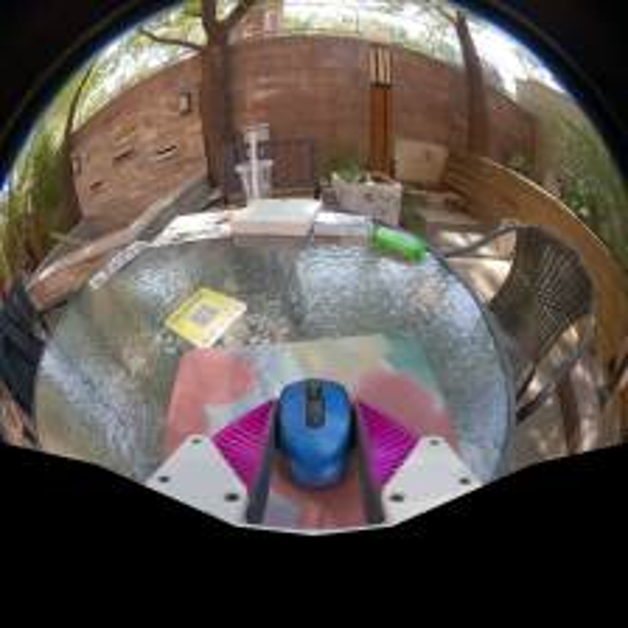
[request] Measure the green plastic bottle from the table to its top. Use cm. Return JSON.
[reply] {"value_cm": 2.1}
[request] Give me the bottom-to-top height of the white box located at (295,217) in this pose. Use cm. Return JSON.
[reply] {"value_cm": 2.9}
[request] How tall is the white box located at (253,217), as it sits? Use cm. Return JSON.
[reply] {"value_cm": 3.1}
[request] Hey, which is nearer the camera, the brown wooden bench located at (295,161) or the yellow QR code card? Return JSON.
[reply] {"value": "yellow QR code card"}
